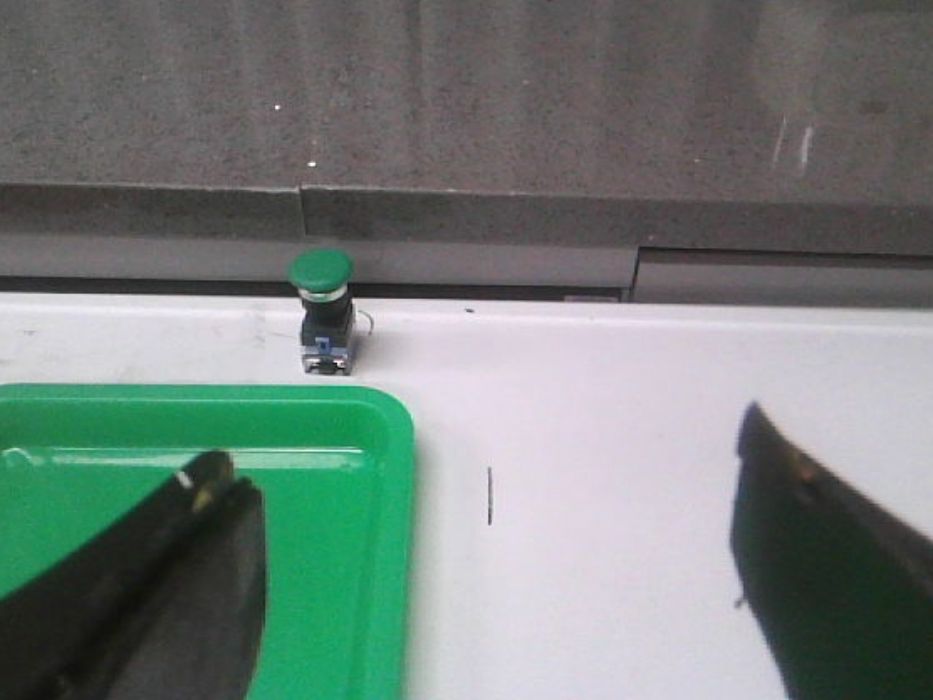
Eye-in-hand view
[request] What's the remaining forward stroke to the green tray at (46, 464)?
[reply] 30.1 cm forward.
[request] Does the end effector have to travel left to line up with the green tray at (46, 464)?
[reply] yep
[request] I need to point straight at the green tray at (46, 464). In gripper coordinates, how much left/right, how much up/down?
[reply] 24.5 cm left, 19.1 cm down.
